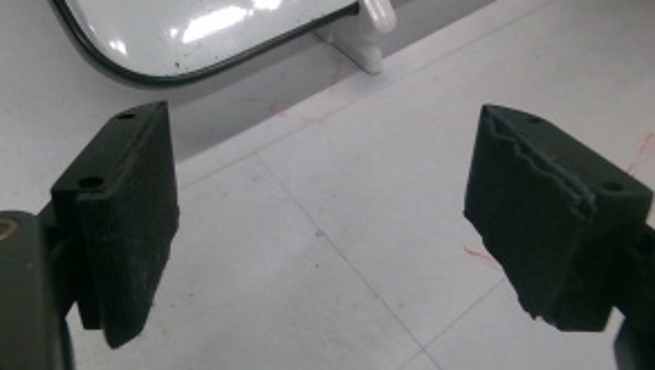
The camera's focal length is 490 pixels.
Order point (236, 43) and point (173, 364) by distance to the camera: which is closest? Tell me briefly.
Point (173, 364) is closest.
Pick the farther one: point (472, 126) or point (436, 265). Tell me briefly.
Point (472, 126) is further away.
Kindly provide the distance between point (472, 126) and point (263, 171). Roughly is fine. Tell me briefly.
Around 0.09 metres, point to point.
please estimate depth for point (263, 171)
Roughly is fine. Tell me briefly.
Approximately 0.18 metres.
